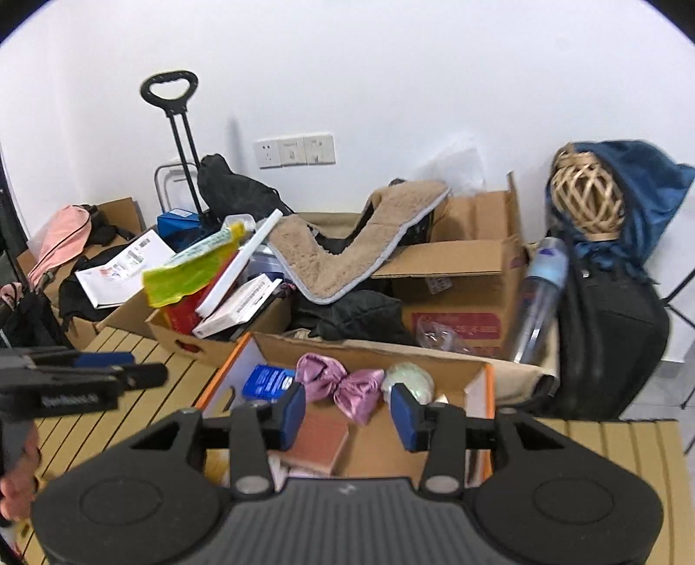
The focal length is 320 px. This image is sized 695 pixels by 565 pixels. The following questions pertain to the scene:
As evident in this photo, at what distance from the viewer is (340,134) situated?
2.474 ft

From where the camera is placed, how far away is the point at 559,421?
0.34m

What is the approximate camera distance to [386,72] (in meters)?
0.61

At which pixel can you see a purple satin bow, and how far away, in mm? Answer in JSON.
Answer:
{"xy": [339, 384], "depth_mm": 391}

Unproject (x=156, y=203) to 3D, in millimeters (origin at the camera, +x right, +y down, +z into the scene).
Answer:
(-790, -456, 1097)

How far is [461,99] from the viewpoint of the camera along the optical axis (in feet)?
1.98

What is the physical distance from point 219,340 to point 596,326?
1.768ft

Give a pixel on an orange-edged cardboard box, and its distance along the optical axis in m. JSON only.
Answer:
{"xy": [491, 392], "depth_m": 0.314}

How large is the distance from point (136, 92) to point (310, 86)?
2.394 ft

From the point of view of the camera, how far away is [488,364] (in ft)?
1.13

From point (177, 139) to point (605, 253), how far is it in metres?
1.00

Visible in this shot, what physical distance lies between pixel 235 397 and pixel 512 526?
400mm

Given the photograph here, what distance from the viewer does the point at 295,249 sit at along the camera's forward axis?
0.52 m

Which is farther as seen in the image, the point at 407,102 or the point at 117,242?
the point at 117,242

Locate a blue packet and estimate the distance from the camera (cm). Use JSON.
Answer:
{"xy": [267, 381], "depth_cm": 41.4}

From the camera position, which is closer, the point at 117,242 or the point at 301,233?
the point at 301,233

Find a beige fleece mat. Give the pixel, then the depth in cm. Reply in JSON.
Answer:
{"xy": [348, 253], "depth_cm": 51.0}

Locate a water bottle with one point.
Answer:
(538,300)

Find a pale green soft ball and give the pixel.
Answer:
(410,381)

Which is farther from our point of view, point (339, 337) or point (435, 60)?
point (435, 60)

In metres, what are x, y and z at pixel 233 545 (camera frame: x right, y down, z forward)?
(-0.018, 0.036, 0.039)

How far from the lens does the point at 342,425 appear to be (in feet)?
1.14

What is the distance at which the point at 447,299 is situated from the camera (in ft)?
1.67
